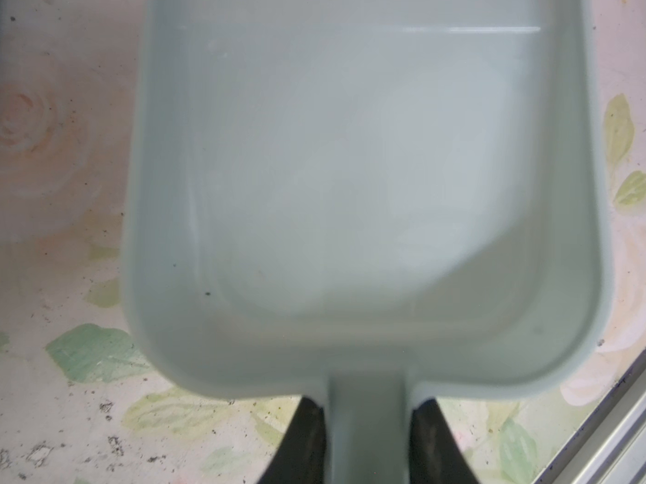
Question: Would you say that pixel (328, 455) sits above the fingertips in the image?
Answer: no

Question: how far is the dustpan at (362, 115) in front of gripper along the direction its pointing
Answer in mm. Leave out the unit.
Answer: 32

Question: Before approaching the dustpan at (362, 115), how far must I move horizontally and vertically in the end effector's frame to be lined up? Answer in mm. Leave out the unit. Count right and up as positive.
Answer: [-1, 67]

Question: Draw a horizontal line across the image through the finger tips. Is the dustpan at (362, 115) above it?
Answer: yes

